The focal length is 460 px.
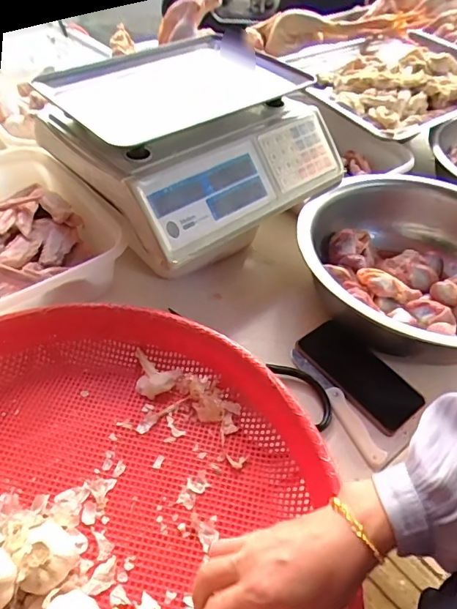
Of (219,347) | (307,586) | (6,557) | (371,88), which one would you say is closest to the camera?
(307,586)

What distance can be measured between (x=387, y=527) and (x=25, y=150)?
27.78 inches

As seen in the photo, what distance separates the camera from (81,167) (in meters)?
0.609

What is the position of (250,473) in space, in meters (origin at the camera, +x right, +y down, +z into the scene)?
(0.023, 0.177, 0.483)

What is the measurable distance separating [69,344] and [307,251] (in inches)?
12.37

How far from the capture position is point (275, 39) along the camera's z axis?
1185mm

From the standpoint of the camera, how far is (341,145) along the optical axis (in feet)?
2.829

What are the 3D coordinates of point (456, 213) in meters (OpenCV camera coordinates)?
(0.352, -0.141, 0.714)

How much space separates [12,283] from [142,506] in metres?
0.309

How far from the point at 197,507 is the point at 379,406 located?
0.326 meters

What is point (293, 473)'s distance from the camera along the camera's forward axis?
47.4 cm

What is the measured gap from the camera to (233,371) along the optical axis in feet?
1.710

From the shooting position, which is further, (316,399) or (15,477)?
(316,399)

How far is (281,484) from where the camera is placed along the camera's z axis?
0.476m

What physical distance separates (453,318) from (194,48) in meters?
0.596

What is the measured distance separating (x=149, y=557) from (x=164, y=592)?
0.107 ft

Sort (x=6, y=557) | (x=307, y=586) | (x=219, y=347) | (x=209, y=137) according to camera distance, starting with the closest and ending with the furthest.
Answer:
(x=307, y=586) < (x=6, y=557) < (x=219, y=347) < (x=209, y=137)

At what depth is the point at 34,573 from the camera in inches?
15.20

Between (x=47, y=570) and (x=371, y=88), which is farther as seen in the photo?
(x=371, y=88)

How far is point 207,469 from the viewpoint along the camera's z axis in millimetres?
481

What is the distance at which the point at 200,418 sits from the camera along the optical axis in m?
0.518

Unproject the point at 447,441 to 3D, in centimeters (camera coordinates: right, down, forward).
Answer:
(16.6, 10.4, 35.1)
